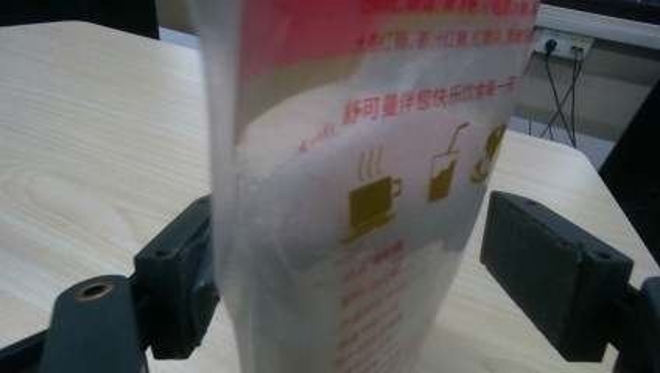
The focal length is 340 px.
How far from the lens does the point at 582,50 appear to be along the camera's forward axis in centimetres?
120.1

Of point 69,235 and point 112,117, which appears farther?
point 112,117

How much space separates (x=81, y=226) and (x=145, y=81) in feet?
0.871

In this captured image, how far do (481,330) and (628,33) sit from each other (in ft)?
4.678

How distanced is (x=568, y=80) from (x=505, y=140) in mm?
1209

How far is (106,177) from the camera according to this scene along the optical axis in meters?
0.247

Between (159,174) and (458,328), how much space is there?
22.8 centimetres

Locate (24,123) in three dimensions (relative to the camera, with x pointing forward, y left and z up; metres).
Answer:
(0.298, 0.270, 0.056)

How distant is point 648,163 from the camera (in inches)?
35.97

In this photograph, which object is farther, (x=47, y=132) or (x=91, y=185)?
(x=47, y=132)

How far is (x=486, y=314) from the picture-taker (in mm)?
183

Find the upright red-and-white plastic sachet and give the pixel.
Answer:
(351, 187)

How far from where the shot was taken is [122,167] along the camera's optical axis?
0.260 m

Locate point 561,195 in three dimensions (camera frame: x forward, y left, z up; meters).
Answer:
(0.295, -0.203, -0.008)

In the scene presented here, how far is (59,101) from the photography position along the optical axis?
0.340 metres

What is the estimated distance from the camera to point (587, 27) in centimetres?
114.7

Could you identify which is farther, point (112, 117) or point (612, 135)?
point (612, 135)

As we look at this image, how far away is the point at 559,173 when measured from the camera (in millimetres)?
330
